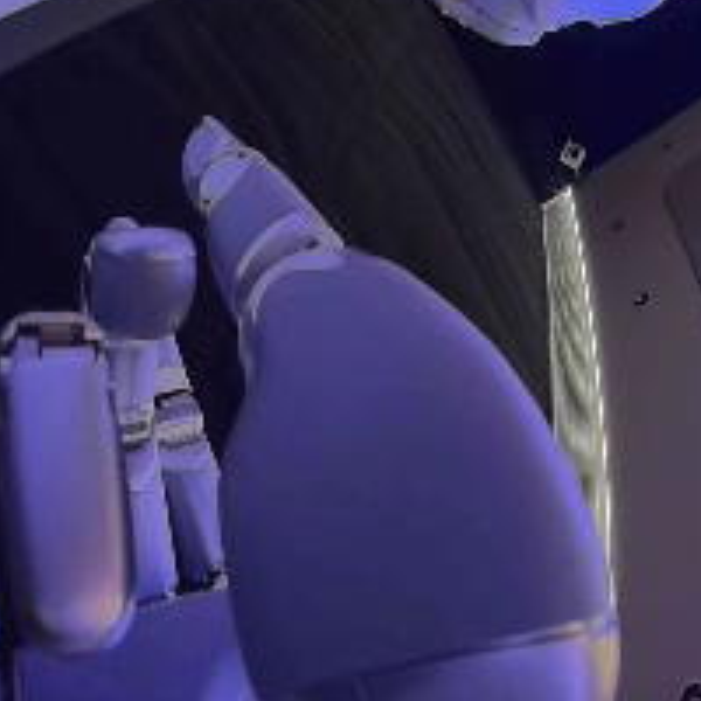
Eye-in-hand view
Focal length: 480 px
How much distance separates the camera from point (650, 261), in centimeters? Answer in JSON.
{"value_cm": 192.1}
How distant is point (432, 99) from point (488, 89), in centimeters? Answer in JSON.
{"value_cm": 80.5}
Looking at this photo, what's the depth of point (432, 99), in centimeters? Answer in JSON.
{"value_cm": 184.7}
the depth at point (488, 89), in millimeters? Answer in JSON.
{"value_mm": 2441}
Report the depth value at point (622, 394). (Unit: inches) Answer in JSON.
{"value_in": 64.7}
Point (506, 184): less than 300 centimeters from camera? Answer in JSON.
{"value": true}
